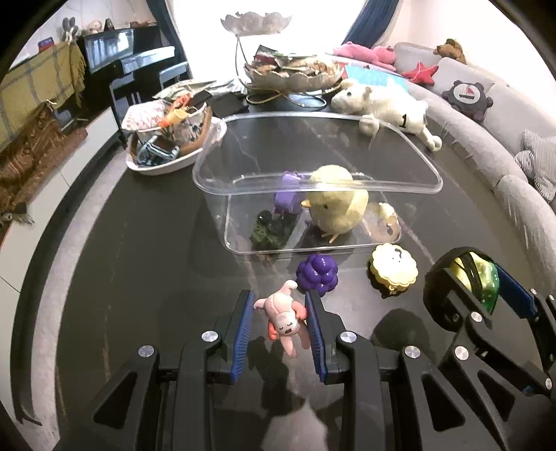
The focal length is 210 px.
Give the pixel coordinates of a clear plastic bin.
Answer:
(315, 180)

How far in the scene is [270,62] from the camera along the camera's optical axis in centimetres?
43.8

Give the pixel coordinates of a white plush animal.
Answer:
[382, 108]

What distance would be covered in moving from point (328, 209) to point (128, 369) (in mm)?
180

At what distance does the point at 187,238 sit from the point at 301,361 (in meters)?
0.183

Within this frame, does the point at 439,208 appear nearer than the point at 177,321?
No

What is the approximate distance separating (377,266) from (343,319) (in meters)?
0.063

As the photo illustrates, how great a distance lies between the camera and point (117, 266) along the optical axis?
21.4cm

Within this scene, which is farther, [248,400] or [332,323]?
[248,400]

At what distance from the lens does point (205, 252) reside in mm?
228

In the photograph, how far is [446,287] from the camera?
9.7cm

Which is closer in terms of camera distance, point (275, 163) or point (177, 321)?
point (177, 321)

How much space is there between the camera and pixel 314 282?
188mm

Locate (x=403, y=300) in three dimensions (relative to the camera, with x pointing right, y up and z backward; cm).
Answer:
(13.2, -6.2, -19.2)

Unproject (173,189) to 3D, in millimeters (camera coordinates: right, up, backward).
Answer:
(-160, 80, -294)

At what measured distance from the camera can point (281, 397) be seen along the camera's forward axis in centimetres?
14.3

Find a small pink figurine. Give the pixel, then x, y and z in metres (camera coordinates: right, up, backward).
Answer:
[283, 317], at (0.003, -0.040, -0.107)

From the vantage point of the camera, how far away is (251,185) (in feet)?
0.480

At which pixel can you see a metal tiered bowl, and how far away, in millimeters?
(292, 73), 397 millimeters

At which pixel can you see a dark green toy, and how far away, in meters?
[268,229], 0.196 meters

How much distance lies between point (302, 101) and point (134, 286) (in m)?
0.604

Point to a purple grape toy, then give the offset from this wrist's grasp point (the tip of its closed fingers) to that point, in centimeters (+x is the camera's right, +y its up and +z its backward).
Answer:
(318,274), offset (3.6, 0.5, -5.6)

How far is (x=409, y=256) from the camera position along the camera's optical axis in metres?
0.207
